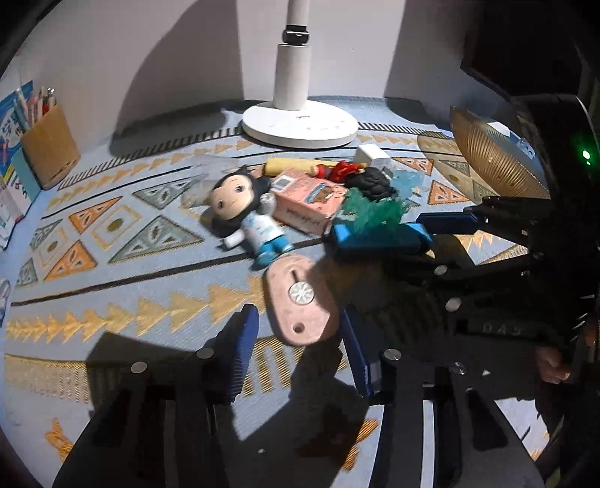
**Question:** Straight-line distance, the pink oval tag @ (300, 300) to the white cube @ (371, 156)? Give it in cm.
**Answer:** In the real scene, the pink oval tag and the white cube are separated by 15.7 centimetres, point to point.

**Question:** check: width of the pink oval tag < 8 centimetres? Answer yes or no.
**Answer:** Yes.

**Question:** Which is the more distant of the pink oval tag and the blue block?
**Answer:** Seen from the camera, of the pink oval tag and the blue block the further one is the blue block.

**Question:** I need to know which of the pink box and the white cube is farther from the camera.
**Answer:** Comparing the pink box with the white cube, the object at greater depth is the white cube.

